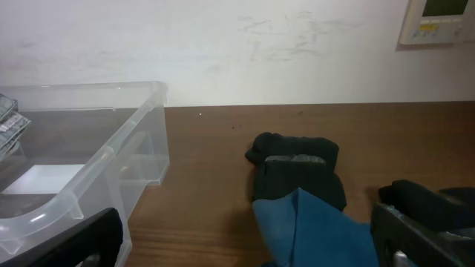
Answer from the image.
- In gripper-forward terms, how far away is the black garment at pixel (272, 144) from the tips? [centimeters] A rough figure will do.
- 29 centimeters
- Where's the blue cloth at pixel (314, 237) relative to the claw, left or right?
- right
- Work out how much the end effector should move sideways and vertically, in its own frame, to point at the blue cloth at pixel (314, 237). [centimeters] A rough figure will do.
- right: 7 centimeters and down: 9 centimeters
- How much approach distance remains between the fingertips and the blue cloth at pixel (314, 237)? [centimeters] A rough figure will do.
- 7 centimeters
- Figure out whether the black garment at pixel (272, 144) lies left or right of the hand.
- right
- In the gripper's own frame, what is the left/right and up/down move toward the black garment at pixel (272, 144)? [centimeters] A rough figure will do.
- right: 6 centimeters and down: 11 centimeters
